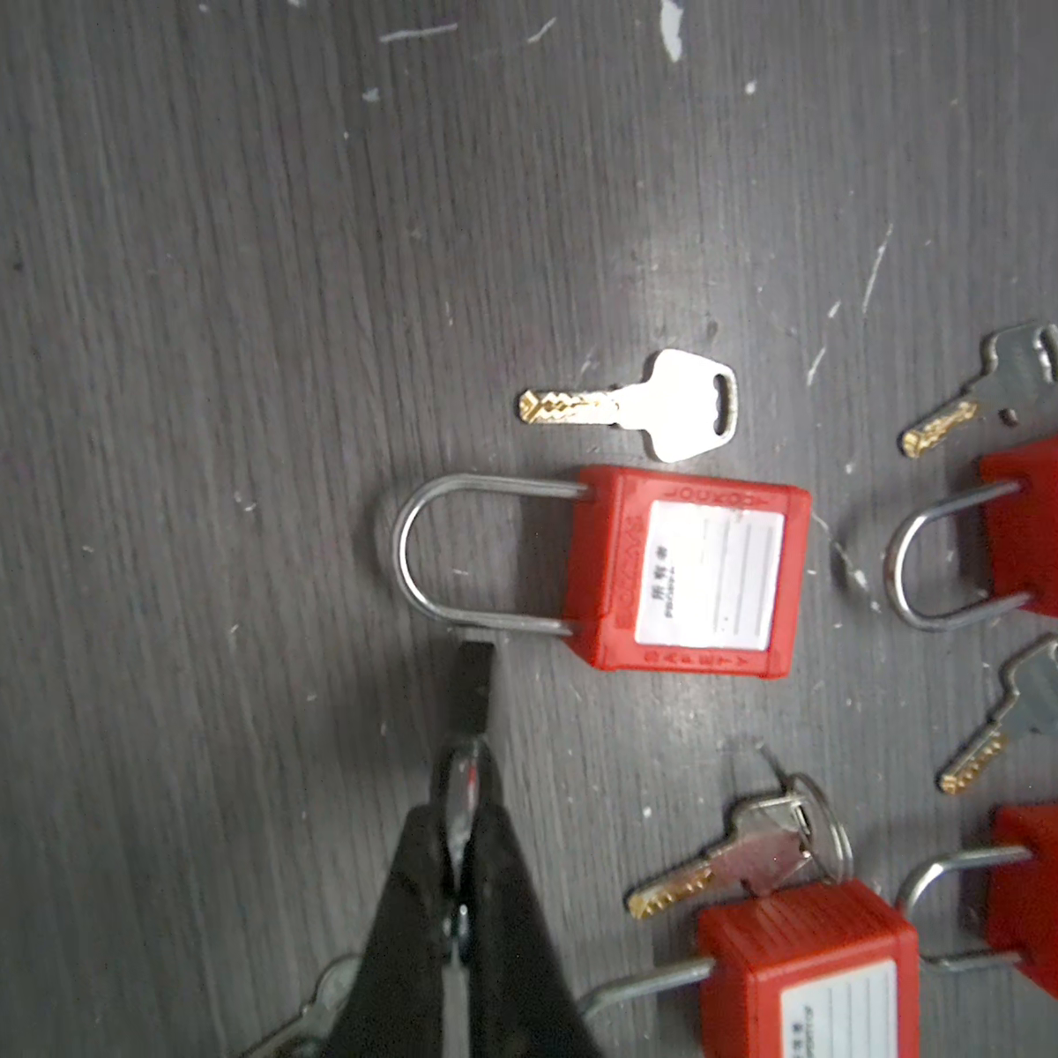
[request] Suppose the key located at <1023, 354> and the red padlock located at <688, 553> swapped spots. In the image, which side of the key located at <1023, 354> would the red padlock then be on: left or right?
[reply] Right
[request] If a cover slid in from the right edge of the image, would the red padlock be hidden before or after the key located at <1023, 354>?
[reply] After
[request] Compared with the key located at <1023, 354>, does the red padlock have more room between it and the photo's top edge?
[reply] Yes
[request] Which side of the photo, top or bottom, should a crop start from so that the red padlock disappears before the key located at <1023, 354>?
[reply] Bottom
